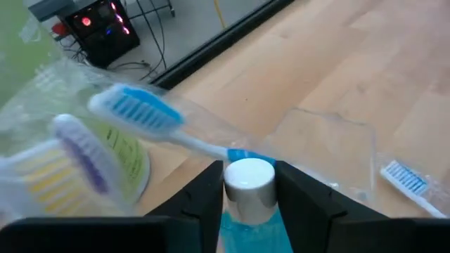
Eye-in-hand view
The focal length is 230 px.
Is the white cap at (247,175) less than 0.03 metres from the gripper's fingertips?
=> yes
